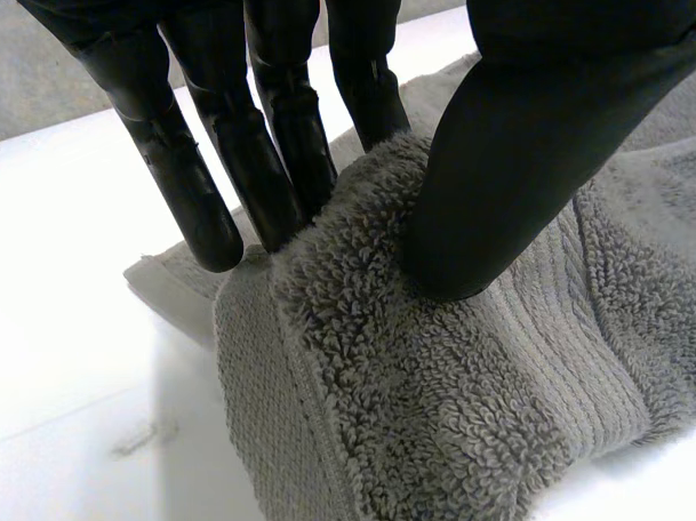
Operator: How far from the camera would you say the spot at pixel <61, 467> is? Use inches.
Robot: 6.9 in
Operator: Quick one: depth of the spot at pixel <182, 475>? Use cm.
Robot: 16.6 cm
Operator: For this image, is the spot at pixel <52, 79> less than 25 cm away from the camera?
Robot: No
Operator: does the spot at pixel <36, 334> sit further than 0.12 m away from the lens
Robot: Yes
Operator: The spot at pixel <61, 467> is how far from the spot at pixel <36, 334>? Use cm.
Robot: 9.5 cm
